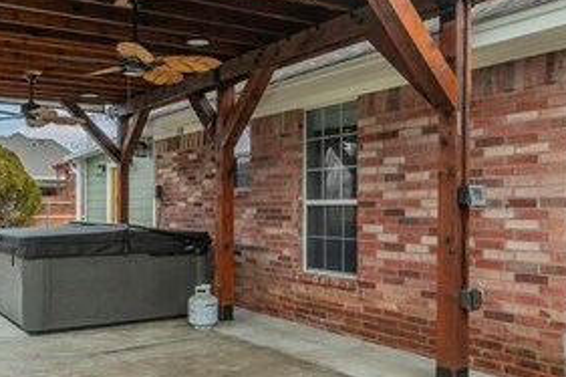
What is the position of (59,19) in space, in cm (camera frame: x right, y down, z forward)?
(-220, -165, 581)

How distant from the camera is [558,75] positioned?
15.2 ft

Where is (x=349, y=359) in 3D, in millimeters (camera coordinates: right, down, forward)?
(554, 1491, 5314)

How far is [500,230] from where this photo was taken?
4.97 meters

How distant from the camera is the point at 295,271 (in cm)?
702

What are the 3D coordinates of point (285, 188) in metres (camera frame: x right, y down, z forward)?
(-0.01, 0.01, 7.22)

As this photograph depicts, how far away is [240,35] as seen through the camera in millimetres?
6392

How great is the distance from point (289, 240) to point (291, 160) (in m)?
0.94

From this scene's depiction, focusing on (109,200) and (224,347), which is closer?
(224,347)

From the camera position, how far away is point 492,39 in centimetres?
475

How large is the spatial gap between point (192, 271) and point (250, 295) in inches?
35.4

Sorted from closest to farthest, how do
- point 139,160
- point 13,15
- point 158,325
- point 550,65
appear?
point 550,65
point 13,15
point 158,325
point 139,160

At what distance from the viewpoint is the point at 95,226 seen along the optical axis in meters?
7.95

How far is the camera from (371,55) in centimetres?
580

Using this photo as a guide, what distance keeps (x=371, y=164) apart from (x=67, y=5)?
3.24 meters

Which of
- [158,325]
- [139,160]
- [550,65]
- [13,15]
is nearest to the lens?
[550,65]

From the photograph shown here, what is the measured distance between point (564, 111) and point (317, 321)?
3.33 metres

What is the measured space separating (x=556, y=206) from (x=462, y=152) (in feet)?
2.66

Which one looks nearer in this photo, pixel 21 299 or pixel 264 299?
pixel 21 299

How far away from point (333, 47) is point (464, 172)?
2.13 m

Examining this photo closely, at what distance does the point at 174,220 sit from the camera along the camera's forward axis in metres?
9.63

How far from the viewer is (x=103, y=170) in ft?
43.5
